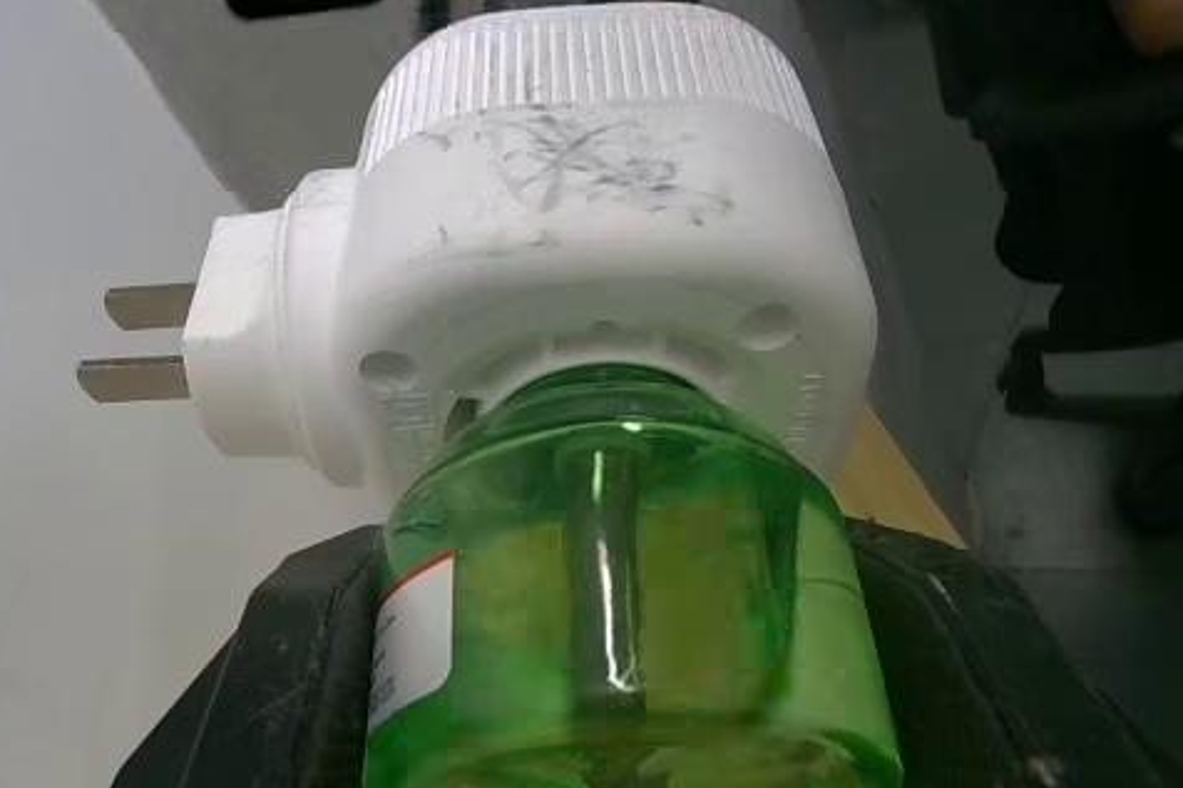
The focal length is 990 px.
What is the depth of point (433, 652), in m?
0.068
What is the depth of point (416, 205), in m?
0.084
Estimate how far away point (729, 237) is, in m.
0.080
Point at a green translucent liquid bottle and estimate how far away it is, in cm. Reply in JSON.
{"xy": [630, 692], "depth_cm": 6.1}
